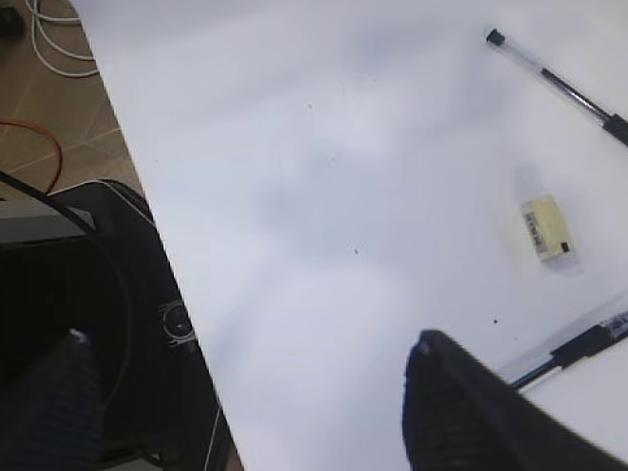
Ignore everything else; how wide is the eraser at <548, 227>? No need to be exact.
21 mm

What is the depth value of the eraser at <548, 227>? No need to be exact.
338 mm

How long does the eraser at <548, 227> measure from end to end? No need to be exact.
33 mm

